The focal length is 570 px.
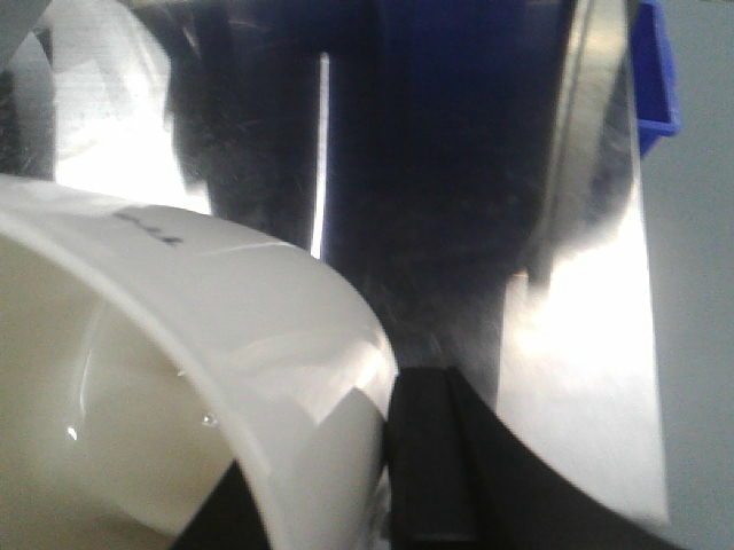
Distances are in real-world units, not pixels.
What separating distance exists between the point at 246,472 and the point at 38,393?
0.118 metres

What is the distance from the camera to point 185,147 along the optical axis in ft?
1.542

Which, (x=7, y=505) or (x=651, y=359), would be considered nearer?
(x=7, y=505)

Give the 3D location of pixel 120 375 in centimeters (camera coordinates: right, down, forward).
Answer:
(-7.3, 3.6, 17.0)

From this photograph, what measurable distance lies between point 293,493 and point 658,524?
0.248 metres

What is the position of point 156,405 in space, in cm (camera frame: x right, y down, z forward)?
(-6.2, 4.4, 16.8)

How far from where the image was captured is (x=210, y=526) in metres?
0.071

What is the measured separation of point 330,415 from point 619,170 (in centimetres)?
39.0

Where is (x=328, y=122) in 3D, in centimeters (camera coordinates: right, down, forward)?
(-3.2, -11.4, 48.1)

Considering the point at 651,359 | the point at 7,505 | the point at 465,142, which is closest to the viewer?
the point at 7,505

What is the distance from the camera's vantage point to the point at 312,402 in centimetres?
8.4

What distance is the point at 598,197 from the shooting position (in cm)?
39.8

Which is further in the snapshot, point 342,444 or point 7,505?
point 7,505

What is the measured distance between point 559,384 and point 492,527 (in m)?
0.249

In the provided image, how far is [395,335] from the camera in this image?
33.8cm

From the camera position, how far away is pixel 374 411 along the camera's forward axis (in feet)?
0.333

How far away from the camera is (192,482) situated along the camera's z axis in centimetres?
16.0

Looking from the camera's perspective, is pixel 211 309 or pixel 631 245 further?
pixel 631 245

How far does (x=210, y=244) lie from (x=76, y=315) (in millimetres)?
83

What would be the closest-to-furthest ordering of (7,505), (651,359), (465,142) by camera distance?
(7,505) < (651,359) < (465,142)

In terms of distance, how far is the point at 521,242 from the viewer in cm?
38.1

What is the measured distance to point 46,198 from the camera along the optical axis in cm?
9.4

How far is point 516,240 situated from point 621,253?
6.4 centimetres
